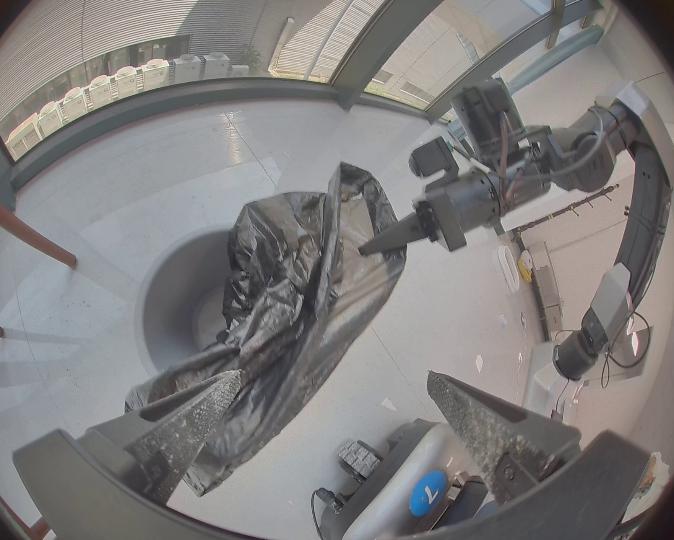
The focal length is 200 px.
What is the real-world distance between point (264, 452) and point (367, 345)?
15.32 inches

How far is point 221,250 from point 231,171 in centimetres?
39.4

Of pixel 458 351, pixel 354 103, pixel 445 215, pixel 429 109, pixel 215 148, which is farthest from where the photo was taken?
pixel 429 109

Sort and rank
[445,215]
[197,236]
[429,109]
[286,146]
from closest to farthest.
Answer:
[445,215] < [197,236] < [286,146] < [429,109]

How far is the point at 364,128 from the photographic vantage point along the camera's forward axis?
94.9 centimetres

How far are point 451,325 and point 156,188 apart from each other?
3.805 feet

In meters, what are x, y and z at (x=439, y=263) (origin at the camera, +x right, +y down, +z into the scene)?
(0.488, -0.034, 0.893)

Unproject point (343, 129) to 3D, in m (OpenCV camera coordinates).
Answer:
(0.035, -0.666, 0.838)

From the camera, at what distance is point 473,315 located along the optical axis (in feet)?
3.146

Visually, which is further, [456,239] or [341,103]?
[341,103]

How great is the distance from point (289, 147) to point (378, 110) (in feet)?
3.211

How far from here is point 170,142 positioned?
1.351 ft

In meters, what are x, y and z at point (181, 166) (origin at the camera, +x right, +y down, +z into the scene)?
(-0.422, -0.289, 0.417)

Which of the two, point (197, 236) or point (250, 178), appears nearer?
point (197, 236)

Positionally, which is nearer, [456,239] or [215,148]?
[456,239]

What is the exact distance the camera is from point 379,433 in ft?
1.575

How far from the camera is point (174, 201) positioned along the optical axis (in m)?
0.390

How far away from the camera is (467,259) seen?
3.624 ft

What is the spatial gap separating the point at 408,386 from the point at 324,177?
2.544 ft

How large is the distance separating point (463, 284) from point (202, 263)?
1.150 meters

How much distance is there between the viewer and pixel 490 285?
1.232 metres

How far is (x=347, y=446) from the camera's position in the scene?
371mm

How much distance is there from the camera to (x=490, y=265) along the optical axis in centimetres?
135.4
